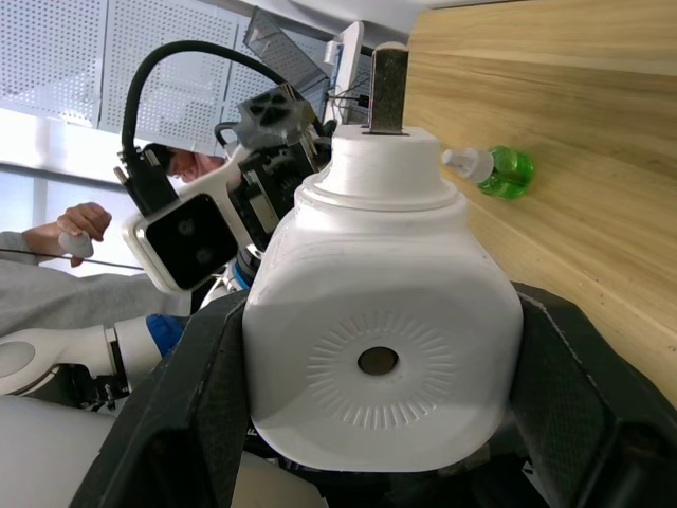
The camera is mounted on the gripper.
If I'm looking through this camera, how far away is the surface at (36, 363), in cm? Answer in a sentence.

It's 32.7 centimetres away.

distance from camera to the surface at (366, 399), in cm? Answer in a sentence.

It's roughly 8.8 centimetres from the lens.

Estimate the distance that separates the surface at (455, 106) and the surface at (342, 159). I need it in cm. Answer in a sentence.

That's roughly 45.3 centimetres.

Which is more close to camera, the surface at (628, 349) or the surface at (556, 48)? Answer in a sentence.

The surface at (628, 349) is closest.

Answer this for the image: the surface at (494, 356) closer to the camera than the surface at (455, 106)? (yes/no)

yes

From the surface at (628, 349), how far is the surface at (494, 356), in cm? Tell me briefly.

Best guess: 24.7 centimetres.

